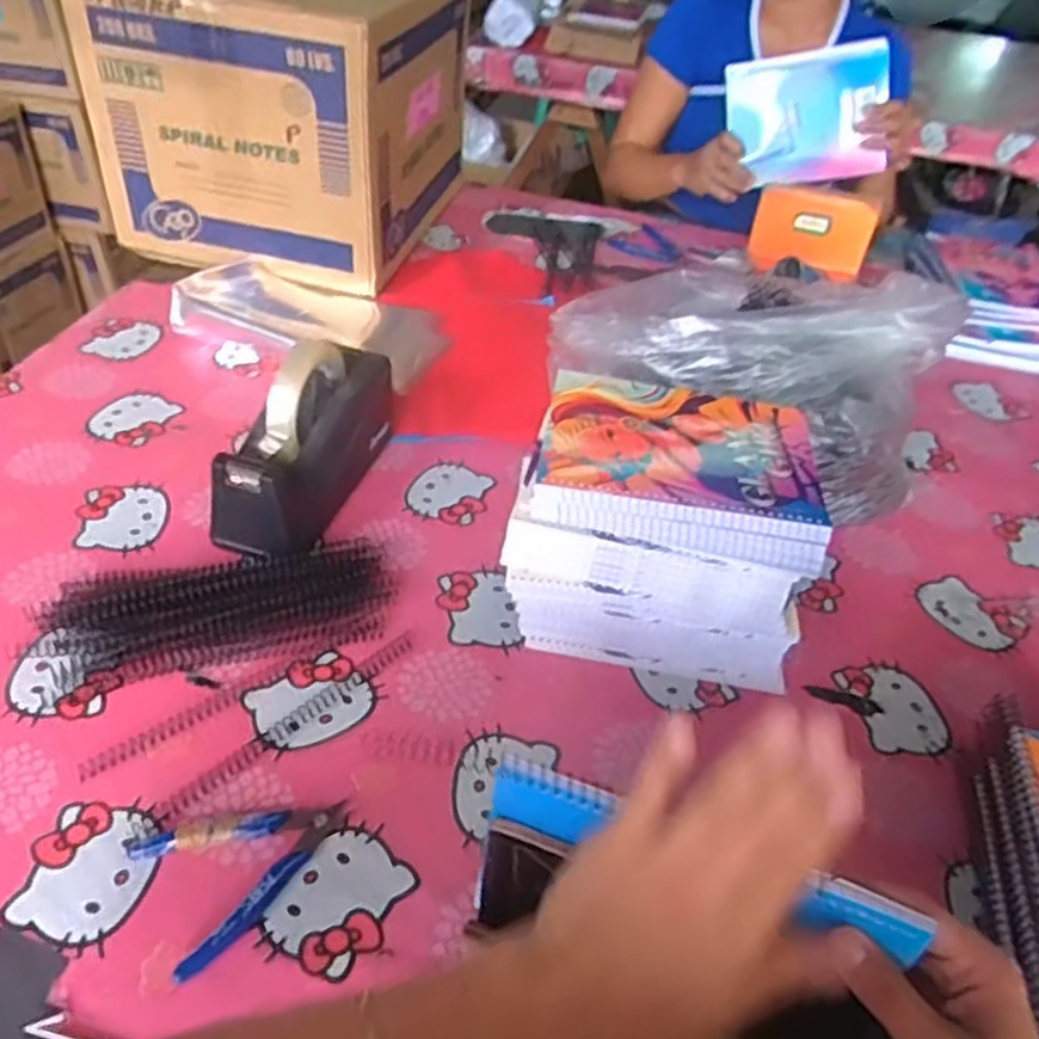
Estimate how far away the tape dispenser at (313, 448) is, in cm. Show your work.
Edges: (372, 352), (229, 550)
Actual size across the view ≈ 20.5 cm
Apparent size = √((372 - 229)² + (550 - 352)²) = 244 px
Focal length ≈ 820 px
Depth = focal length · actual size / apparent size = 820 · 20.5 / 244 = 68.9 cm
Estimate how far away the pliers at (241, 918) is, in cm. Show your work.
Edges: (342, 803), (175, 983)
Actual size across the view ≈ 14.3 cm
Apparent size = √((342 - 175)² + (983 - 803)²) = 246 px
Depth = focal length · actual size / apparent size = 820 · 14.3 / 246 = 47.7 cm
